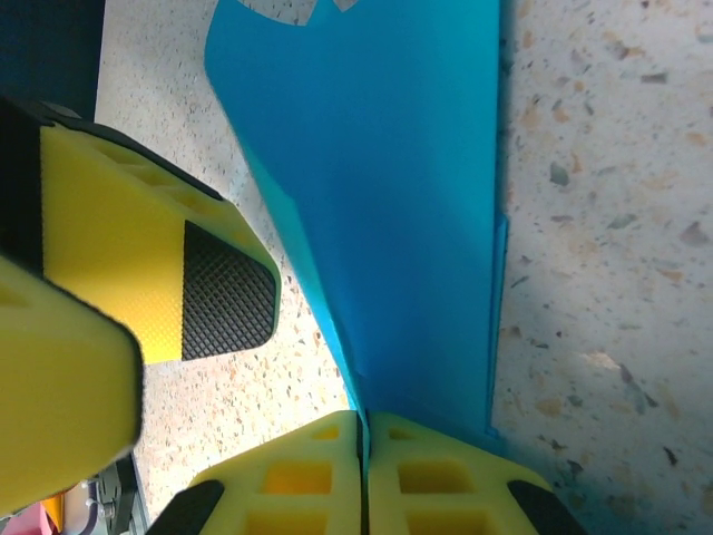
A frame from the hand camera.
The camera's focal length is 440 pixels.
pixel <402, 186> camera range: 9.7 cm
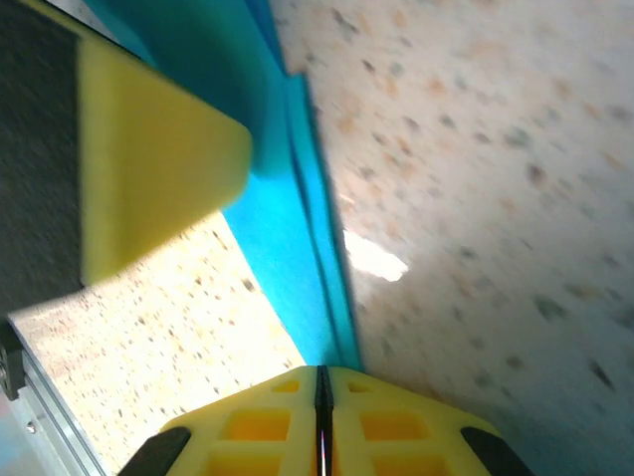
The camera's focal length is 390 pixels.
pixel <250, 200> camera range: 9.4 cm
